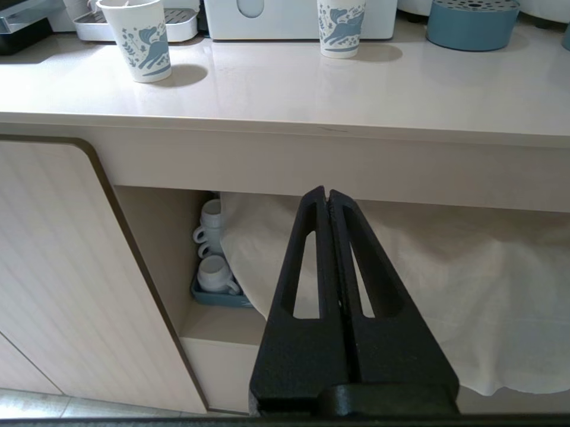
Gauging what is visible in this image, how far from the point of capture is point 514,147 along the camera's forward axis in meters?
0.390

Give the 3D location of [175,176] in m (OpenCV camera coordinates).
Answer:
(-0.137, -0.047, 0.487)

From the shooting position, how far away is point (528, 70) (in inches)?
19.21

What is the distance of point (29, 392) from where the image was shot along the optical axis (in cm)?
112.1

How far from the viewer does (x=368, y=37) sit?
575mm

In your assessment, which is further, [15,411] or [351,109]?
[15,411]

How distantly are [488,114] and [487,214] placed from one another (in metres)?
0.327

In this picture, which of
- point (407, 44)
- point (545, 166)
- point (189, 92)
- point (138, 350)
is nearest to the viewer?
point (545, 166)

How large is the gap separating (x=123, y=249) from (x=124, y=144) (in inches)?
7.41

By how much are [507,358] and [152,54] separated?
0.751 metres

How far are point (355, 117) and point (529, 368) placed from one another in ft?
1.953

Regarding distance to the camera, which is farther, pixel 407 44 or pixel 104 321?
pixel 104 321

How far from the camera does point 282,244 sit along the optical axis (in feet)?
2.392

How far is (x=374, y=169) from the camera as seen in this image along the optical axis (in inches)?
17.03

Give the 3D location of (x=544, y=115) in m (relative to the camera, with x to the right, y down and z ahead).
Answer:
(0.275, -0.104, 0.401)

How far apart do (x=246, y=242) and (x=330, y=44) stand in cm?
38.1

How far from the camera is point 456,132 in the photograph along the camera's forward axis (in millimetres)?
386

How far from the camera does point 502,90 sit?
447 mm

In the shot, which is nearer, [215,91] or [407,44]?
[215,91]

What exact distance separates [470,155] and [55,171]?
0.495 m

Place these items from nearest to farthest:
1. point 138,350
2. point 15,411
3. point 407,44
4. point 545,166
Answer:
point 545,166 → point 407,44 → point 138,350 → point 15,411

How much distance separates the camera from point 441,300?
0.683 meters

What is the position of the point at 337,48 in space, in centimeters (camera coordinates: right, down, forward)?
(7.2, -22.6, 52.8)
